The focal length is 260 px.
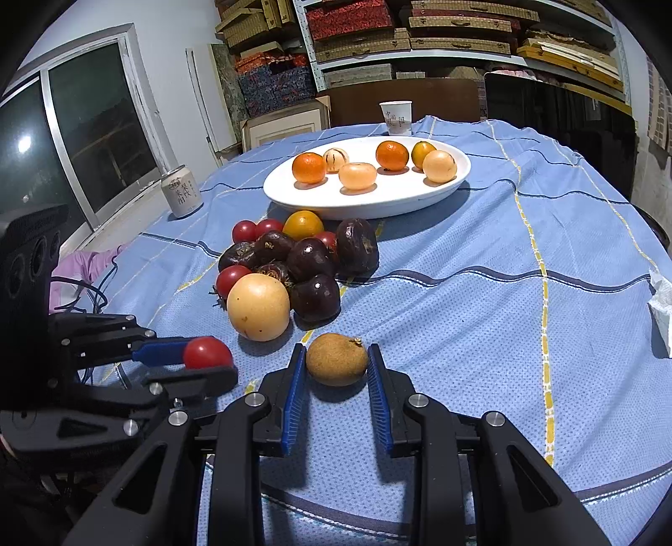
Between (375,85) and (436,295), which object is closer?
(436,295)

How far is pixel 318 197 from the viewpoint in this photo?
297mm

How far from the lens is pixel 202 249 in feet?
0.92

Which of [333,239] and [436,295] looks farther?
[333,239]

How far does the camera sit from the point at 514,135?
428 millimetres

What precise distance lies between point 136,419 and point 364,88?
1.56 m

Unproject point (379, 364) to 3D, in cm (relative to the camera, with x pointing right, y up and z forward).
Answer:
(1.7, -3.3, 10.5)

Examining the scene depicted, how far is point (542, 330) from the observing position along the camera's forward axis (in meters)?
0.12

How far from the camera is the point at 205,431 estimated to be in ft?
0.22

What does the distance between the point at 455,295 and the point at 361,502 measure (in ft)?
0.44

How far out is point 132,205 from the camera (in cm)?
99.9

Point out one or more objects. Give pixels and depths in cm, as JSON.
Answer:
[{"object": "white plate", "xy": [378, 202], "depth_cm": 20.2}, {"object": "can", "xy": [181, 191], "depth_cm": 38.0}, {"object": "brown fruit", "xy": [337, 359], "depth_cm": 11.0}]

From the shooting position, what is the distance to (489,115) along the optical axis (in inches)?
35.34

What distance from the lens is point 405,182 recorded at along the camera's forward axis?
0.29 metres

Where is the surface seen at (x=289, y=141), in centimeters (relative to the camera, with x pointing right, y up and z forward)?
(-14.2, 42.9, 67.2)

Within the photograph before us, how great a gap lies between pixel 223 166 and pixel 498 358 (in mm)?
716

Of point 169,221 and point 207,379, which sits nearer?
point 207,379
